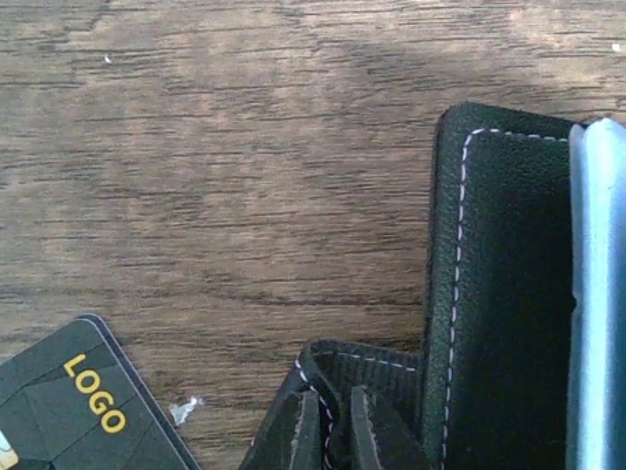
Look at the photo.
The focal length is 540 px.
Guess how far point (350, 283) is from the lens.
around 0.103 meters

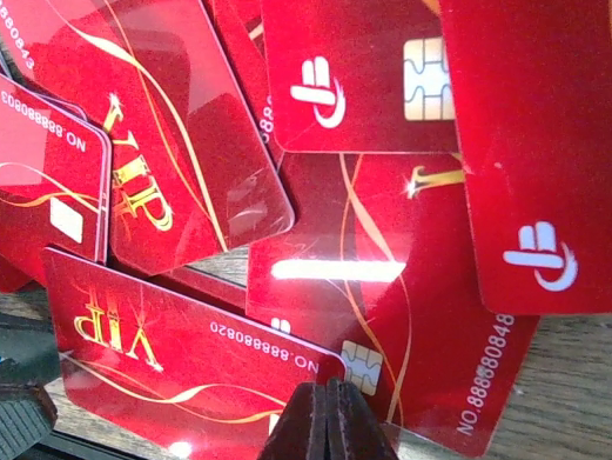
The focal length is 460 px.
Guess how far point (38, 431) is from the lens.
around 0.117 meters

